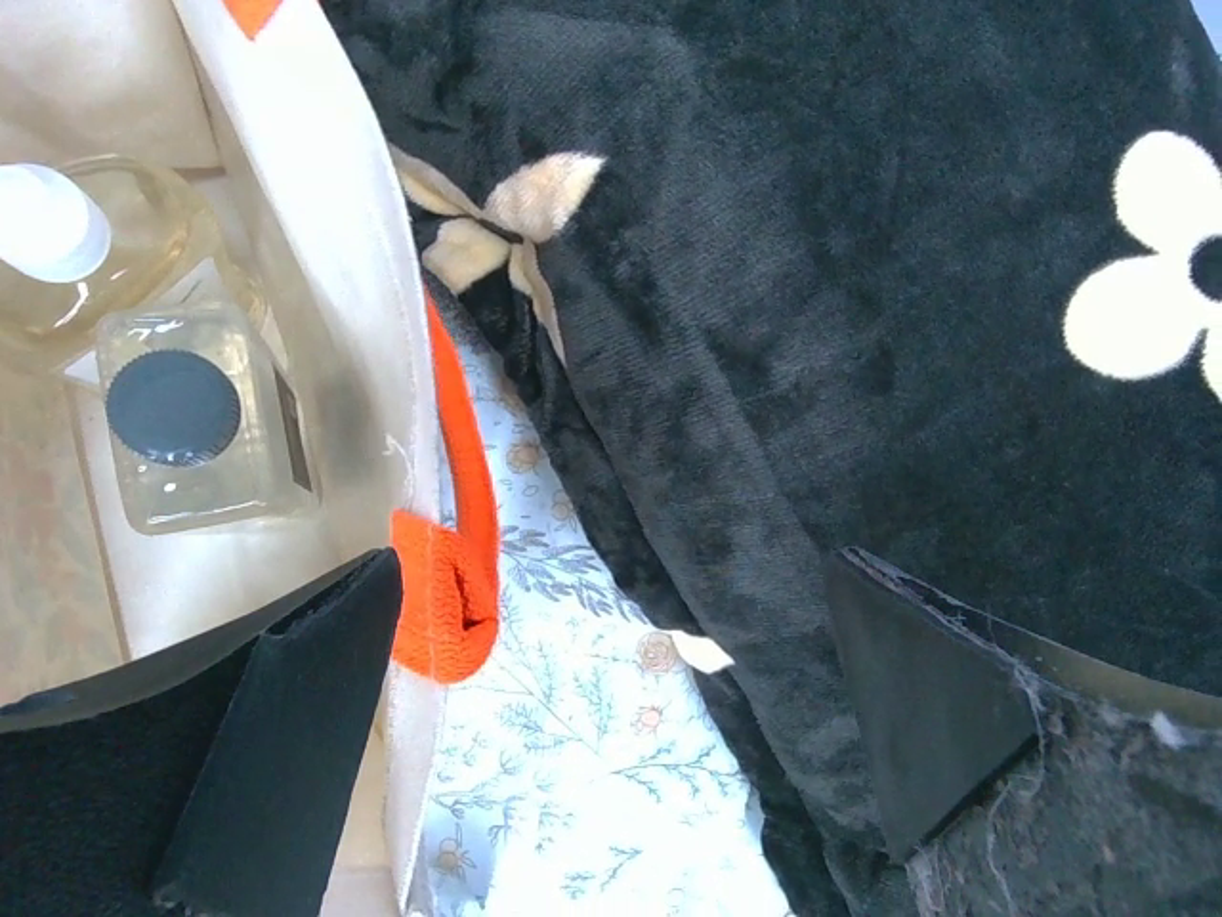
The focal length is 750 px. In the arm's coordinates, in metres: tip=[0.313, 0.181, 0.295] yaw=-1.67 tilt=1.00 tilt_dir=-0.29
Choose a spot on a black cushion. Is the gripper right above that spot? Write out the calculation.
Black cushion: at (860, 287)
Where the gripper would land: (477, 548)
Gap right in the image ~ 0.109 m
Gap up in the image ~ 0.090 m
Image right, in the arm's axes = (cos(yaw), sin(yaw)) = (cos(-1.67), sin(-1.67)) = (-0.099, -0.995)
Image up, in the arm's axes = (-sin(yaw), cos(yaw)) = (0.995, -0.099)
Move = gap right * image right + gap up * image up = 0.109 * (-0.099, -0.995) + 0.090 * (0.995, -0.099) = (0.079, -0.117) m
Goal = tip + move = (0.313, 0.181) + (0.079, -0.117) = (0.392, 0.064) m
Distance to move = sqrt(0.079**2 + (-0.117)**2) = 0.141 m
Lined up (within 0.02 m)? 0.141 >= 0.02, so no
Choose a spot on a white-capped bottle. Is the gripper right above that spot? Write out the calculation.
White-capped bottle: at (48, 218)
Where the gripper would land: (477, 548)
Gap right in the image ~ -0.143 m
Gap up in the image ~ 0.098 m
Image right, in the arm's axes = (cos(yaw), sin(yaw)) = (cos(-1.67), sin(-1.67)) = (-0.099, -0.995)
Image up, in the arm's axes = (-sin(yaw), cos(yaw)) = (0.995, -0.099)
Move = gap right * image right + gap up * image up = -0.143 * (-0.099, -0.995) + 0.098 * (0.995, -0.099) = (0.112, 0.133) m
Goal = tip + move = (0.313, 0.181) + (0.112, 0.133) = (0.425, 0.314) m
Distance to move = sqrt(0.112**2 + 0.133**2) = 0.174 m
Lined up (within 0.02 m)? 0.174 >= 0.02, so no
